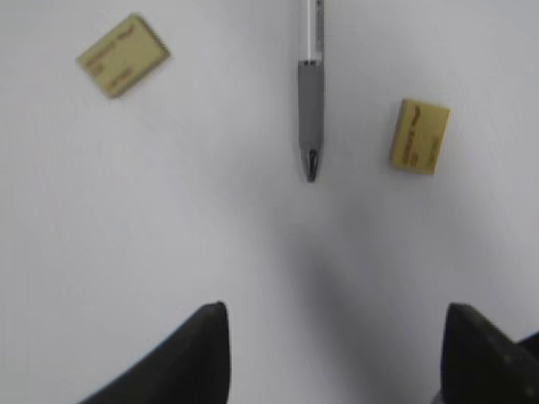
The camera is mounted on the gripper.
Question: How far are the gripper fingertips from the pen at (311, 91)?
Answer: It's 14.3 cm.

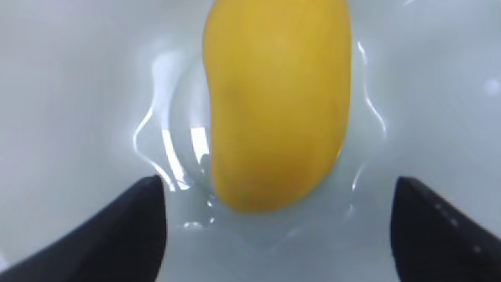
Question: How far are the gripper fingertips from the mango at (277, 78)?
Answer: It's 5.3 cm.

